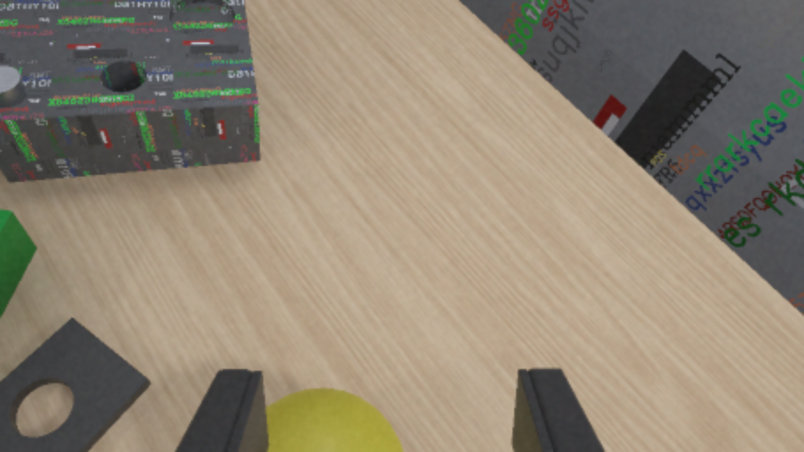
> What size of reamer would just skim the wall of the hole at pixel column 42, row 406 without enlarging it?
1.0 inches
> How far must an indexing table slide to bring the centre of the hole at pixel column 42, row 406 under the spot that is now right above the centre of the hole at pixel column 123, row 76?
6.0 inches
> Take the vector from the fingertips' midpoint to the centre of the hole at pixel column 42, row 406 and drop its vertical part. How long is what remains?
5.1 inches
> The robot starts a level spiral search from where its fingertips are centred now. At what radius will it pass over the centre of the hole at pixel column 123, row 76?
8.8 inches
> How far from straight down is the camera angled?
32°
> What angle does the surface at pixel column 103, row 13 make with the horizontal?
0°
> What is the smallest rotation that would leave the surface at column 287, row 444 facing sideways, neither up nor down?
64°
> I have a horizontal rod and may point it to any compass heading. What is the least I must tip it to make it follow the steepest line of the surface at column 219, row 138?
90°
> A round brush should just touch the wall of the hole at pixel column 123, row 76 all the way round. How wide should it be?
0.9 inches
